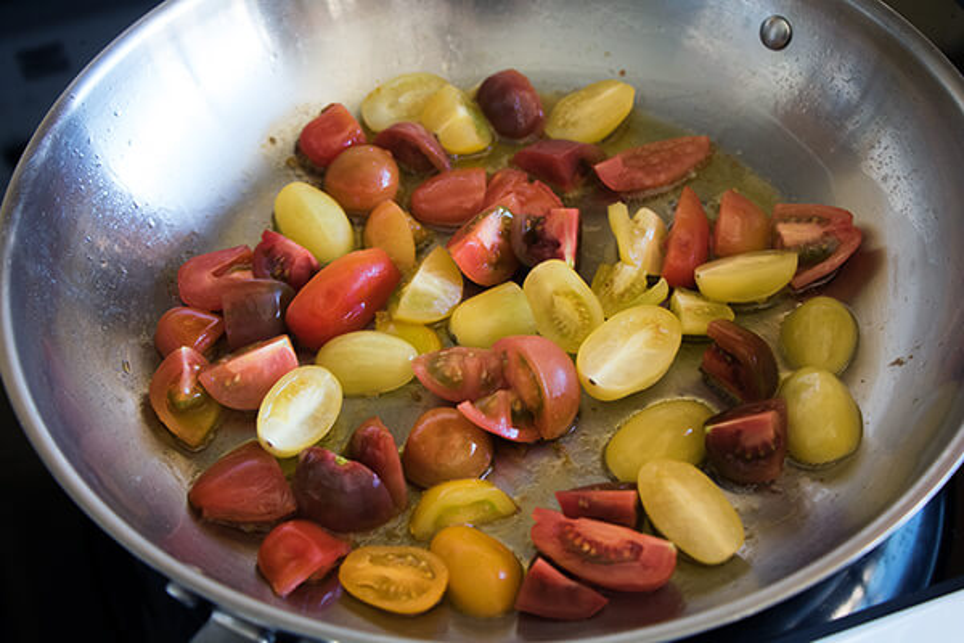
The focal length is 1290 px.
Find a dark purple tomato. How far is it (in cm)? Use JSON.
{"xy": [339, 492], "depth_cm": 36.7}
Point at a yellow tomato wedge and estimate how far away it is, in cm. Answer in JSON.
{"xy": [629, 352], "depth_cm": 39.7}
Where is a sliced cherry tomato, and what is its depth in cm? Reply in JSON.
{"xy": [604, 552], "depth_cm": 35.0}
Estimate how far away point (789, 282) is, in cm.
43.2
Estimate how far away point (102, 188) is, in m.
0.436
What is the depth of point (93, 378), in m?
0.402
